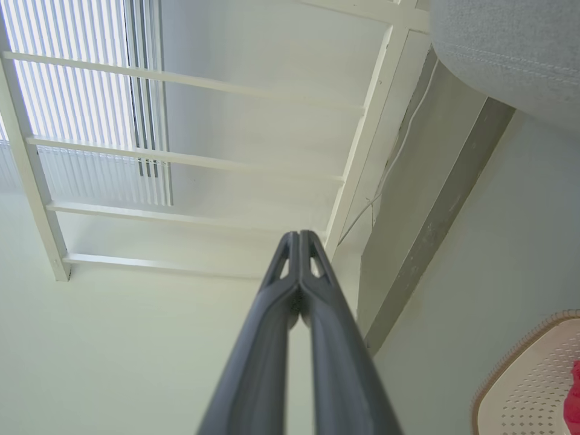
The 3D distance between the surface at (441, 260) and the basket seen at (519, 387) comes to 36.6 centimeters.
Measured from the camera, the basket seen at (519, 387) is 37.5 centimeters away.
The surface at (200, 408) lies at roughly 86.9 centimeters from the camera.
Measured from the camera, the surface at (441, 260) is 71.5 centimeters away.
The real-world distance between the surface at (108, 234) and the surface at (200, 408) is approximately 60.4 centimeters.
The surface at (108, 234) lies at roughly 93.5 centimeters from the camera.
The surface at (111, 335) sits 88.3 centimeters from the camera.
By my estimate, the surface at (341, 249) is 104.7 centimeters from the camera.
